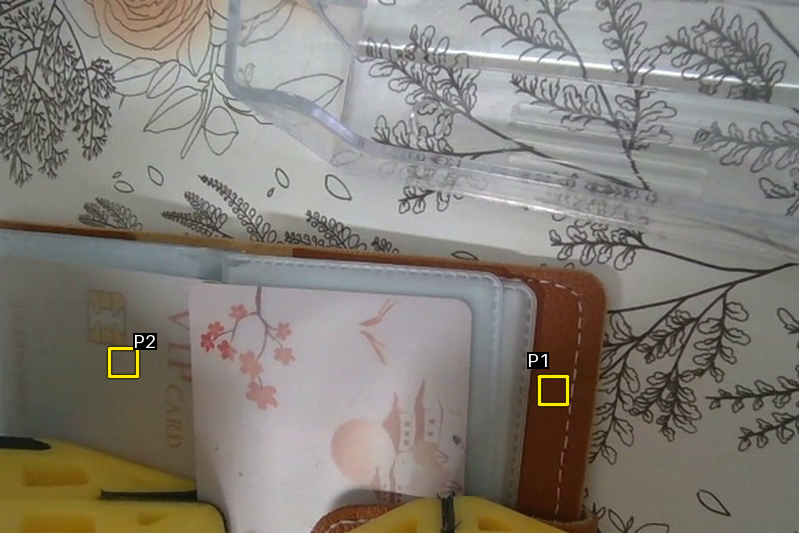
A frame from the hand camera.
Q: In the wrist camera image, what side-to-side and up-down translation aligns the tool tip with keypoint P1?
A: 0.018 meters right, 0.024 meters up
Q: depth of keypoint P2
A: ~0.113 meters
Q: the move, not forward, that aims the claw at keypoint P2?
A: 0.069 meters left, 0.016 meters up
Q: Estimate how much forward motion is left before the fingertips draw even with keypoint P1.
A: ~0.006 meters
